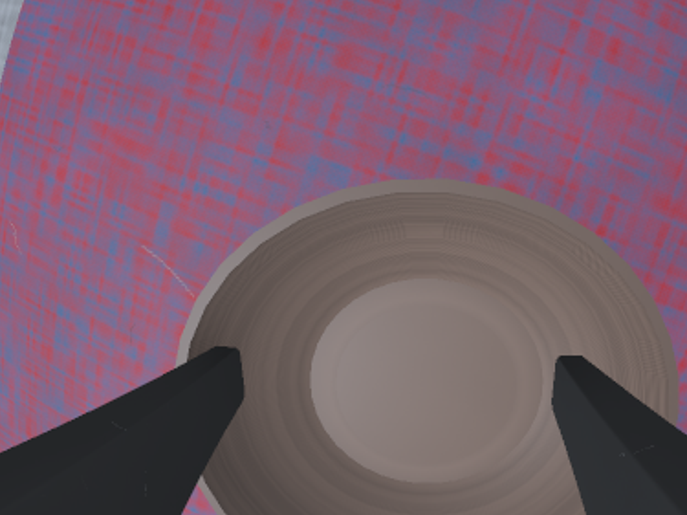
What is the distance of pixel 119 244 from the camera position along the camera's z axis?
17.3 centimetres

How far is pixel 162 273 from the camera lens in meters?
0.173

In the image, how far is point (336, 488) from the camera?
0.551 feet

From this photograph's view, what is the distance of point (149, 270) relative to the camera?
17.3 cm

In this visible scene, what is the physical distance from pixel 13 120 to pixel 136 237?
7.2 centimetres

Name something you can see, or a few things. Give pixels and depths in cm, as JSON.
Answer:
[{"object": "bowl", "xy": [418, 389], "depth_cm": 16.2}]

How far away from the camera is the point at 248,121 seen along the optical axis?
0.156 metres

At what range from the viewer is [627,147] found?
0.452 feet

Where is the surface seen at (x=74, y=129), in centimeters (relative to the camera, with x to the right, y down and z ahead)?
(-9.7, -4.3, 16.7)

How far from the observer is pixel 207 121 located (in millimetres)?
158

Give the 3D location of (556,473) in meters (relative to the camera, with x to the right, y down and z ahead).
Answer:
(0.066, 0.071, 0.151)

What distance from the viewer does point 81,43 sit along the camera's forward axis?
0.160 metres
